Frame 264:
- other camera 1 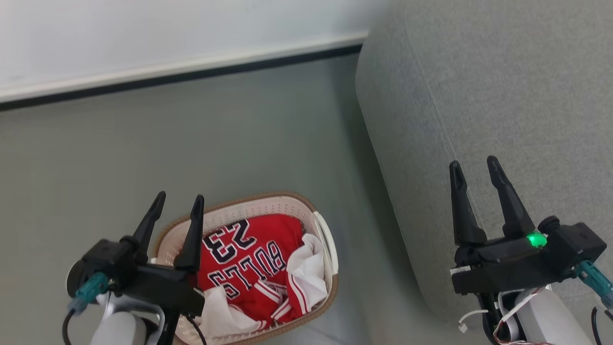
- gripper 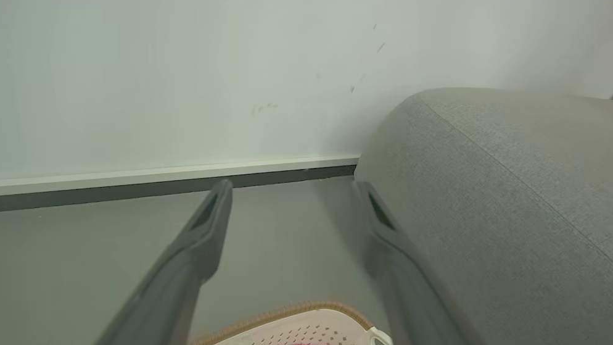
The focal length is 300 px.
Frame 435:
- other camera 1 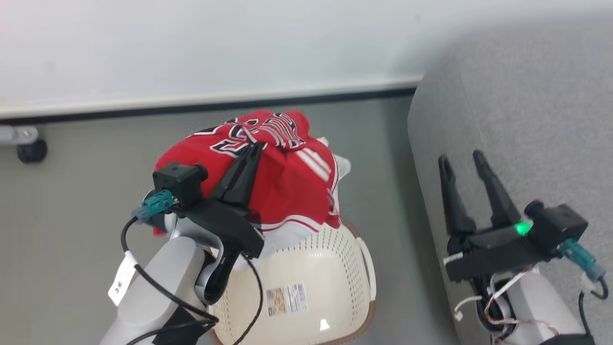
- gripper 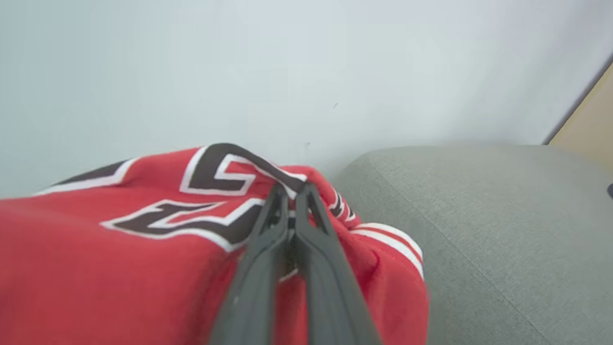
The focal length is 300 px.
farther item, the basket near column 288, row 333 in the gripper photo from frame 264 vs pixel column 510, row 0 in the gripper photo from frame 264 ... Pixel column 510, row 0 in the gripper photo from frame 264
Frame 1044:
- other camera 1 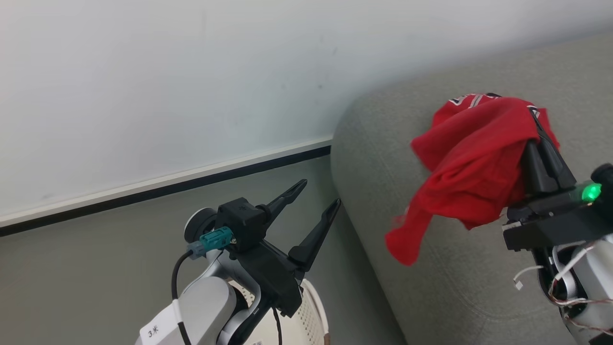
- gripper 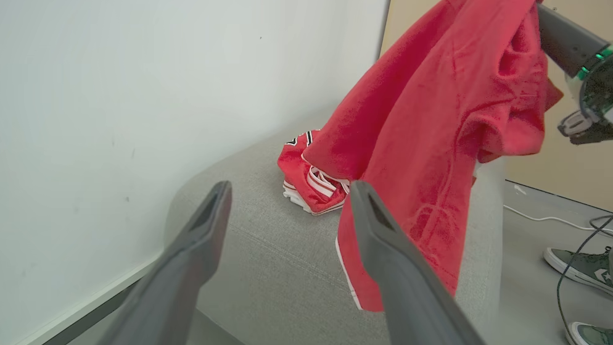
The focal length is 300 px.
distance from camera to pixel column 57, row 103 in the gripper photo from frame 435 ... 36 centimeters
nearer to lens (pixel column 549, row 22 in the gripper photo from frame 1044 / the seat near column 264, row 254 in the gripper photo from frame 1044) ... Pixel column 549, row 22 in the gripper photo from frame 1044
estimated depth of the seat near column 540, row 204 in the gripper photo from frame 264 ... 37 centimeters
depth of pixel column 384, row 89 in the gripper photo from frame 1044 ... 25 centimeters
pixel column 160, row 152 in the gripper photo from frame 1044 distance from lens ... 60 centimeters
